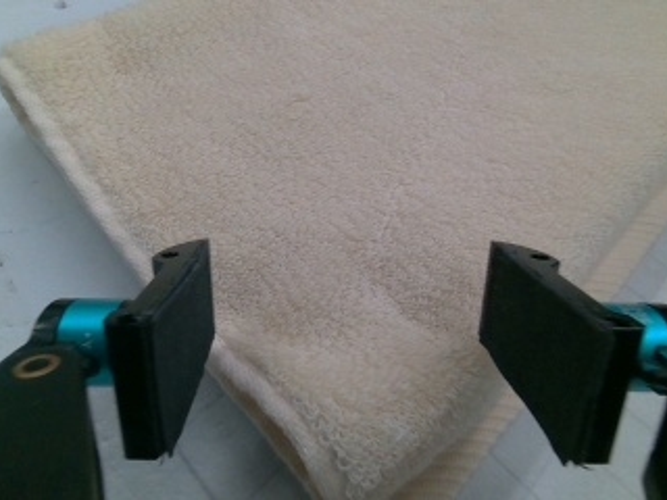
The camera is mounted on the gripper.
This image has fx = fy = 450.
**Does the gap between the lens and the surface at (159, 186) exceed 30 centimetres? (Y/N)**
N

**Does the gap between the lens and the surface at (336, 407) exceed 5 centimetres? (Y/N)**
Y

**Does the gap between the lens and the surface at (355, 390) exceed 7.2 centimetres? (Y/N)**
Y

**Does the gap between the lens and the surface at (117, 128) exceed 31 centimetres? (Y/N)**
N

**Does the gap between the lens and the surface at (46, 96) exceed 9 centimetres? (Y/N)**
Y

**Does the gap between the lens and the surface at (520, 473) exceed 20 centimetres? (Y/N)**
N

